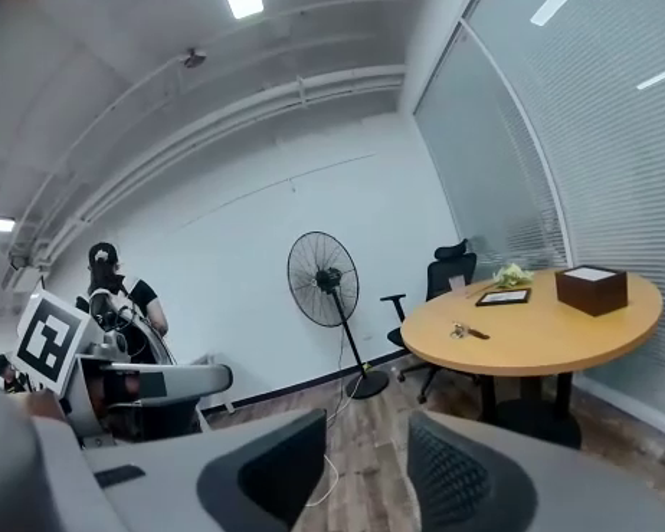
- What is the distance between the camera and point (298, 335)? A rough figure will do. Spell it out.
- Seven feet
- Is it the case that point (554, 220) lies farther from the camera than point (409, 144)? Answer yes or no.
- No
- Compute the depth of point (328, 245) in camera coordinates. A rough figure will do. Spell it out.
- Six feet
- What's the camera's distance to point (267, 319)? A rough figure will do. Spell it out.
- Seven feet
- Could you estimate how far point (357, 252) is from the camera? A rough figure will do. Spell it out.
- Seven feet
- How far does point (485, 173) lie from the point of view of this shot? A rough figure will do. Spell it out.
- Four feet
